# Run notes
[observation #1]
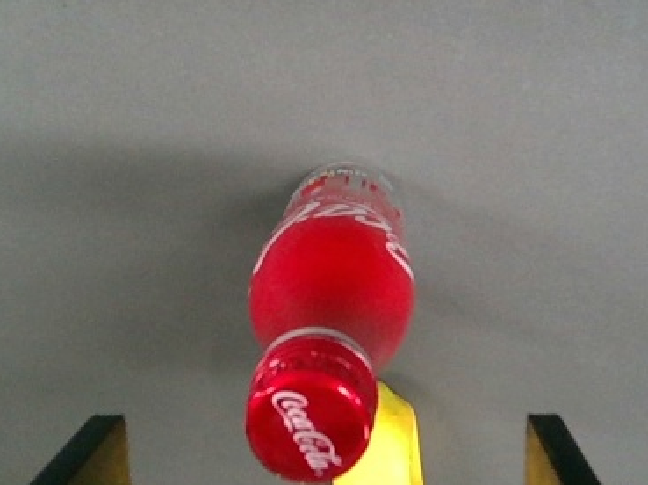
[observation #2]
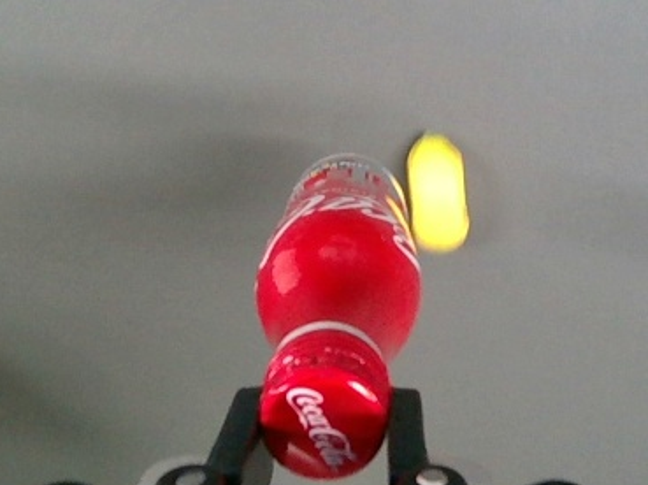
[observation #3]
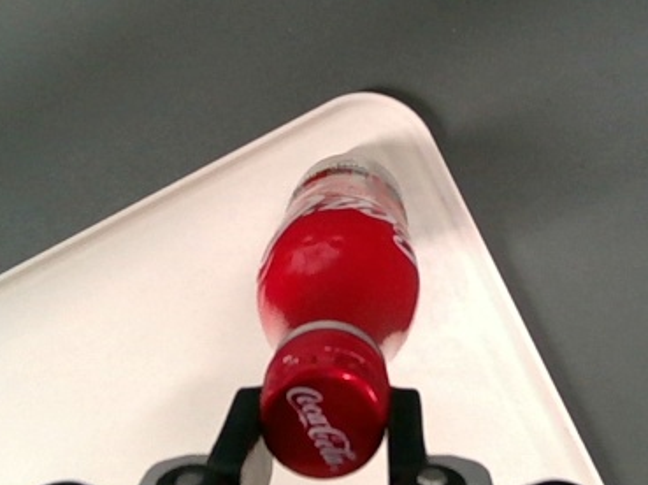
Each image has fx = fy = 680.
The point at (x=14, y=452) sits fifteen inches from the camera.
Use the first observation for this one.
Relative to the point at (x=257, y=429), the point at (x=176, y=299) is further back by seven inches.
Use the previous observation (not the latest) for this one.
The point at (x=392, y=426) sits five inches from the camera.
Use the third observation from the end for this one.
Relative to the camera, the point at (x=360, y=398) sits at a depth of five inches.
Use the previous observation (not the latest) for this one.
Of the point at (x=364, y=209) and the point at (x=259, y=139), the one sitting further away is the point at (x=259, y=139).
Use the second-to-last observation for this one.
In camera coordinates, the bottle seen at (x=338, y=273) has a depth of seven inches.
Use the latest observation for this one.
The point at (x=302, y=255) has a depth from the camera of seven inches.
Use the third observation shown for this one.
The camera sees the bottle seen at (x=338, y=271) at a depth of seven inches.
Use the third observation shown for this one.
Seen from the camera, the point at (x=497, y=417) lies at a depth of thirteen inches.
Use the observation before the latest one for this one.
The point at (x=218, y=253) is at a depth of twenty-two inches.
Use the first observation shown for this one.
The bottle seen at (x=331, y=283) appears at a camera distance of seven inches.
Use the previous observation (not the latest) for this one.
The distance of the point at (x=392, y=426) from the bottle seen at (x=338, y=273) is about two inches.
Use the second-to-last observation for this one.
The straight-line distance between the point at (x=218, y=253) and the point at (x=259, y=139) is four inches.
